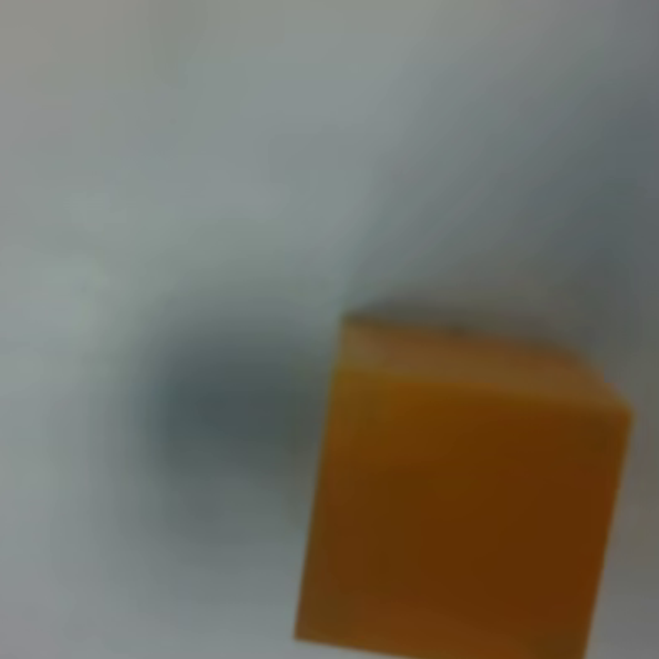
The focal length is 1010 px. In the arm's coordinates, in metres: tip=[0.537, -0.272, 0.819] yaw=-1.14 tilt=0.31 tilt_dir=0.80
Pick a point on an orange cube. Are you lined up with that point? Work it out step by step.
Orange cube: at (475, 451)
Where the gripper would land: (315, 572)
Gap right in the picture: about 0.021 m
Gap up in the picture: about 0.017 m
Picture right, in the arm's axes = (cos(yaw), sin(yaw)) = (cos(-1.14), sin(-1.14)) = (0.418, -0.909)
Picture up, in the arm's axes = (-sin(yaw), cos(yaw)) = (0.909, 0.418)
Move = gap right * picture right + gap up * picture up = 0.021 * (0.418, -0.909) + 0.017 * (0.909, 0.418) = (0.024, -0.012) m
New position = tip + move = (0.537, -0.272) + (0.024, -0.012) = (0.561, -0.284) m
Distance to move = sqrt(0.024^2 + (-0.012)^2) = 0.027 m
Lined up (within 0.02 m)? 0.027 >= 0.02, so no
